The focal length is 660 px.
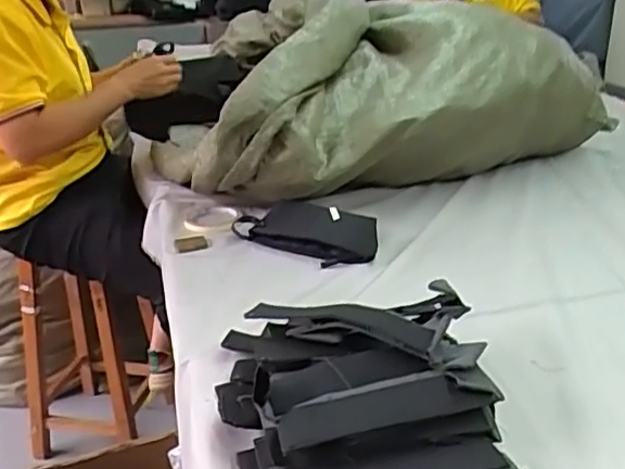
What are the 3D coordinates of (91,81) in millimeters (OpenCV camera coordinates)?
(-472, -326, 1405)

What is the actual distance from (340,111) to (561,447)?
0.750 metres

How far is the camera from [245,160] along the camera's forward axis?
103.3 cm

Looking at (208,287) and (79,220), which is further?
(79,220)

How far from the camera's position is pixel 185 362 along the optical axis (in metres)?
0.713

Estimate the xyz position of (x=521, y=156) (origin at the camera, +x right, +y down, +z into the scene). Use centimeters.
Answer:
(42.0, -15.6, 132.1)

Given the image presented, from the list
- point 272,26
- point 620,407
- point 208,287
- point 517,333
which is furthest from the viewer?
point 272,26

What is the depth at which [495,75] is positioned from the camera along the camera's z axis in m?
1.185

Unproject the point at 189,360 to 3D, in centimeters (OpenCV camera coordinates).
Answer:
(-13.4, 13.7, 71.4)

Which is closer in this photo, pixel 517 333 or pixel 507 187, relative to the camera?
pixel 517 333

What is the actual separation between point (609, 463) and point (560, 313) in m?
0.239

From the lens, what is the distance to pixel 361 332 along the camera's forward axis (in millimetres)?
611

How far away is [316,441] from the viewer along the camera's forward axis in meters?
0.516

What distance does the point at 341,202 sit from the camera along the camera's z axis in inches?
45.58

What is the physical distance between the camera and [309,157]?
102.5 cm

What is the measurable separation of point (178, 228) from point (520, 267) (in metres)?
0.535

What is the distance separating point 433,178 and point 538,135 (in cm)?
24.5

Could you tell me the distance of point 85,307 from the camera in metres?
1.689

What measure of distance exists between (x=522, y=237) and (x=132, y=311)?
3.278ft

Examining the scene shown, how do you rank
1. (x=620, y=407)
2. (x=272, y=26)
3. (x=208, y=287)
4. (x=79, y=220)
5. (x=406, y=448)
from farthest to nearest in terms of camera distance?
(x=272, y=26)
(x=79, y=220)
(x=208, y=287)
(x=620, y=407)
(x=406, y=448)

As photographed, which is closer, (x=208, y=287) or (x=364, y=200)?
(x=208, y=287)

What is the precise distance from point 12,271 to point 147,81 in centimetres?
67.1

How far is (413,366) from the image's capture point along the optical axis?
0.580 m
